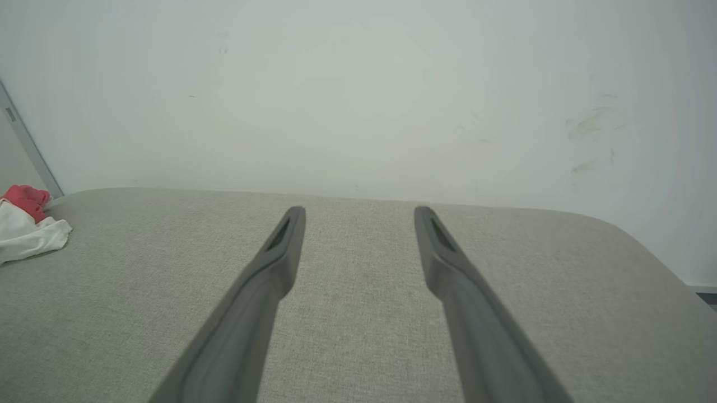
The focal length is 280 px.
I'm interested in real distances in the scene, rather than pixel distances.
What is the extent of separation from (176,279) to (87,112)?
695 mm

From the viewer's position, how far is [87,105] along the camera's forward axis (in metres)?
0.67

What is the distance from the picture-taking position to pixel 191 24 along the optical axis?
54.4 cm

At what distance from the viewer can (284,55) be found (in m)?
0.54

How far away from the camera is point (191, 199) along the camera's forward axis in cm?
50.4

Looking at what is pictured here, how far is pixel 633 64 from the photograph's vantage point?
0.45 metres

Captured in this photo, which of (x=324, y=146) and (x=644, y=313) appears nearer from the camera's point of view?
(x=644, y=313)

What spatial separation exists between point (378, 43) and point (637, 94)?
0.48m

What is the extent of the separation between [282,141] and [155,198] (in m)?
0.28

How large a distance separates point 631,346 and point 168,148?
901 mm

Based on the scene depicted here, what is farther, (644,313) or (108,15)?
(108,15)

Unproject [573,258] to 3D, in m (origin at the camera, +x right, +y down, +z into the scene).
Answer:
(0.272, 0.076, 0.336)

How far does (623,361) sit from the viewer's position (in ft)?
0.73

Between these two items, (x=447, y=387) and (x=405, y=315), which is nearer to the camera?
(x=447, y=387)

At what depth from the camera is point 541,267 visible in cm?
32.2

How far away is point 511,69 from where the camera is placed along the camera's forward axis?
0.49 metres

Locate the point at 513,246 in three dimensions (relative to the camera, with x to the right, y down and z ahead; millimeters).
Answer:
(207, 63, 358)
